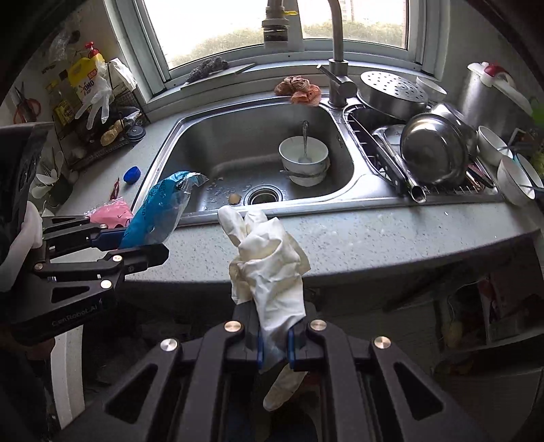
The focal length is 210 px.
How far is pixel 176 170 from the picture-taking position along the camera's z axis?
458 millimetres

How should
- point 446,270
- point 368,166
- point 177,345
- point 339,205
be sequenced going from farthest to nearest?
point 446,270, point 368,166, point 339,205, point 177,345

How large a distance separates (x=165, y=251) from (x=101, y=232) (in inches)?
2.34

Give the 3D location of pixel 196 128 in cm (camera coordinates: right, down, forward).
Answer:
(-22.1, -29.4, 50.6)

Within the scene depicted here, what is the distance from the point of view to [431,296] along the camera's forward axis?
2.434ft

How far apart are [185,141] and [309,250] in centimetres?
46.5

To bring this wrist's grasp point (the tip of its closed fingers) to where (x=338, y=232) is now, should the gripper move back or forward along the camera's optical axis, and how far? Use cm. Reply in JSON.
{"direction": "forward", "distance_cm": 12.5}

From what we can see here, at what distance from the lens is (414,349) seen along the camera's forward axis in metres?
0.705

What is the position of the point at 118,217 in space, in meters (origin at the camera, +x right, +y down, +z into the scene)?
(-0.150, -0.013, 0.158)

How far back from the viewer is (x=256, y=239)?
0.095 meters

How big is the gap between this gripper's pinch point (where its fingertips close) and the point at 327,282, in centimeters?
13.5

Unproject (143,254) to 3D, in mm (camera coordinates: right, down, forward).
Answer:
(-92, 16, 124)

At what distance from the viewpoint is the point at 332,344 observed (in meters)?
0.065

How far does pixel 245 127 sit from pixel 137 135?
35.0 centimetres

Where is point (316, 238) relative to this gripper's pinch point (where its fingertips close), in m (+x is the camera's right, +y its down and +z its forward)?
(0.051, -0.028, 0.126)

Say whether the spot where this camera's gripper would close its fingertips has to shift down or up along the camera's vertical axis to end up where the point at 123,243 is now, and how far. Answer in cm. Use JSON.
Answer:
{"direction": "up", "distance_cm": 2.8}

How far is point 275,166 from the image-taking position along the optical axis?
0.615 meters

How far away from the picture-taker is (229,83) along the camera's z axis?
1.648 ft

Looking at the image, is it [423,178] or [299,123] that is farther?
[299,123]

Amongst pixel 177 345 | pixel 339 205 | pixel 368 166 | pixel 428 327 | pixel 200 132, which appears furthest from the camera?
pixel 428 327

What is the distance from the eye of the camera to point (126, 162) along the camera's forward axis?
45.6cm

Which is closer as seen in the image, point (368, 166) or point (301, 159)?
point (368, 166)

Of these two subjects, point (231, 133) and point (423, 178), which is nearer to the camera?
point (423, 178)

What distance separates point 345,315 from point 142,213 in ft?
3.070

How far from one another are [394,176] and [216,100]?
0.564 metres

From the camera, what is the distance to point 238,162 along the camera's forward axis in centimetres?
63.0

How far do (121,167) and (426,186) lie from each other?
0.712 metres
